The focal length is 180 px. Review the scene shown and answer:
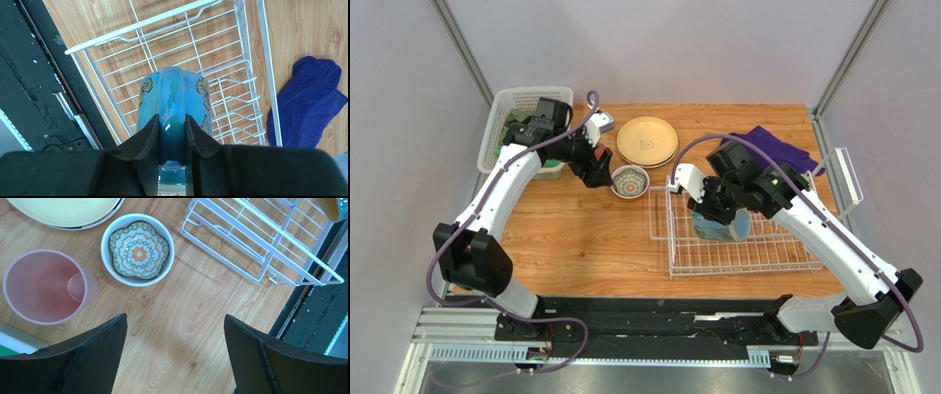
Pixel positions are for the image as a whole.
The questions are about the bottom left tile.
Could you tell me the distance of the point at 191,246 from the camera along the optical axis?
358mm

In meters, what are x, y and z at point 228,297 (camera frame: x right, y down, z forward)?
(0.111, 0.000, 0.378)

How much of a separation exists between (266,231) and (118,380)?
44.2 centimetres

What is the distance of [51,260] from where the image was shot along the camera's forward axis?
228 millimetres

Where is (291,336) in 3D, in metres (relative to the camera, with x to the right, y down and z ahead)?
(0.268, 0.089, 0.409)

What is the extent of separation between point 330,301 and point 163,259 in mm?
415

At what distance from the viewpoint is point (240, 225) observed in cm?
25.9

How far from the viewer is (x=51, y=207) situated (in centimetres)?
29.4

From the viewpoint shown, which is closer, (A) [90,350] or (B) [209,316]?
(A) [90,350]

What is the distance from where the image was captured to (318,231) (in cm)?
40.8

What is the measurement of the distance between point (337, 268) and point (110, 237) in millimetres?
513

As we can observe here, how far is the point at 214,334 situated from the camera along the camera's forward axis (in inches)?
14.84

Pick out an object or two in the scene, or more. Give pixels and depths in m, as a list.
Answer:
- small white bowl [139,251]: 0.324 m
- frosted pink tumbler [45,285]: 0.257 m

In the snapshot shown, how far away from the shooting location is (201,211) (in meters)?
0.357

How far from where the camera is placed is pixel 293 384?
0.062 metres

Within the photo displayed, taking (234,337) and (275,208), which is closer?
(234,337)

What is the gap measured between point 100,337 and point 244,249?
296mm

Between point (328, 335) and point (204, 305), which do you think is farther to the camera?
point (328, 335)
